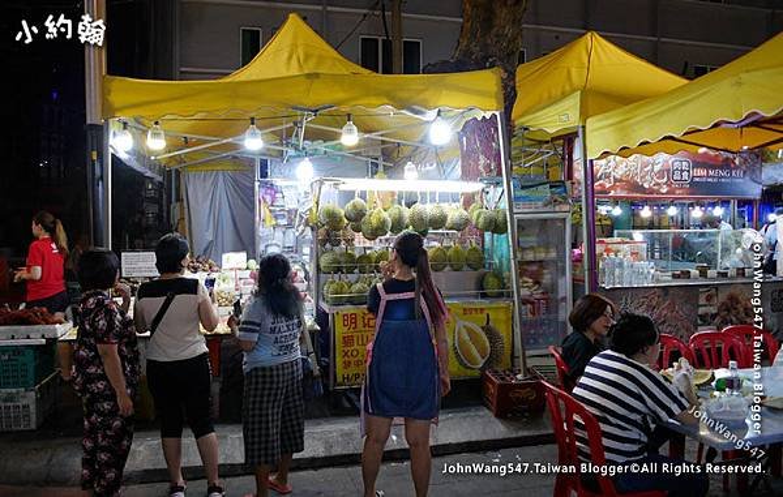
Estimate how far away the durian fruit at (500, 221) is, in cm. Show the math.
Endpoints: (501, 209), (499, 234)
Physical size ≈ 25.8 cm
Size in the image = √((501 − 499)² + (234 − 209)²) = 25 px
Focal length ≈ 580 px
Depth = focal length × physical size ÷ size in the image = 580 × 25.8 ÷ 25 = 598.6 cm
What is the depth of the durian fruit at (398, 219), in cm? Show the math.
Endpoints: (396, 204), (396, 234)
Physical size ≈ 30.2 cm
Size in the image = 234 − 204 = 30 px
Depth = focal length × physical size ÷ size in the image = 580 × 30.2 ÷ 30 = 583.9 cm
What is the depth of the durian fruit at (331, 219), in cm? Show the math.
Endpoints: (318, 218), (345, 218)
Physical size ≈ 27.2 cm
Size in the image = 345 − 318 = 27 px
Depth = focal length × physical size ÷ size in the image = 580 × 27.2 ÷ 27 = 584.3 cm
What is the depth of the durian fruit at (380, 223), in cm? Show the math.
Endpoints: (375, 209), (384, 235)
Physical size ≈ 27.9 cm
Size in the image = √((384 − 375)² + (235 − 209)²) = 28 px
Depth = focal length × physical size ÷ size in the image = 580 × 27.9 ÷ 28 = 577.9 cm
